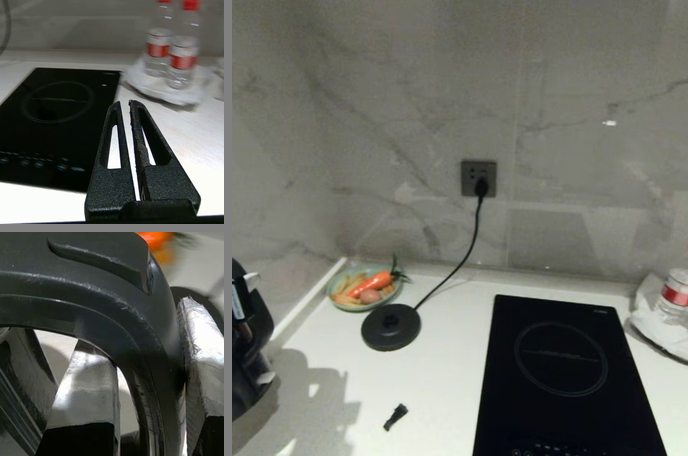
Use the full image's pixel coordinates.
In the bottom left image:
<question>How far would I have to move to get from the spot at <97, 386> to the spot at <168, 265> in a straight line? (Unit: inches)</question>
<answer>~18.9 in.</answer>
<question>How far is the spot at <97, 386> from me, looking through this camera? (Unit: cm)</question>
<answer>~9.2 cm.</answer>
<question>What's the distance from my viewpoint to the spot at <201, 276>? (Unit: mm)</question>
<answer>~535 mm.</answer>
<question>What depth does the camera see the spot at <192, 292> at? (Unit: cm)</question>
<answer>~51.3 cm.</answer>
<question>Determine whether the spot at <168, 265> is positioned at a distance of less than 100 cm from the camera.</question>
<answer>Yes.</answer>
